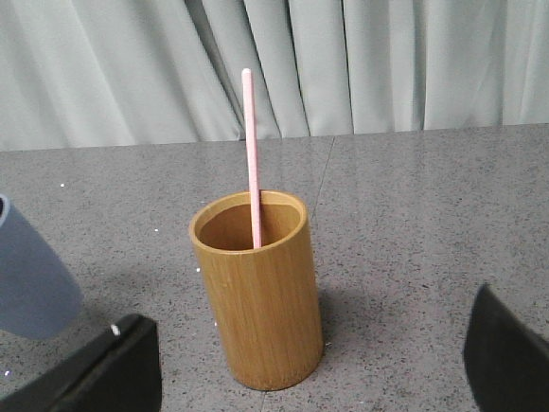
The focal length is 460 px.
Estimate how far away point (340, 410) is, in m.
0.334
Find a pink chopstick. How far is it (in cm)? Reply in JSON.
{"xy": [247, 75], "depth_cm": 33.6}
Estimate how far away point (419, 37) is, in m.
0.670
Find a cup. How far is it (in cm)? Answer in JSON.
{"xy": [261, 291], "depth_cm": 30.3}
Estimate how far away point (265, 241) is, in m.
0.364
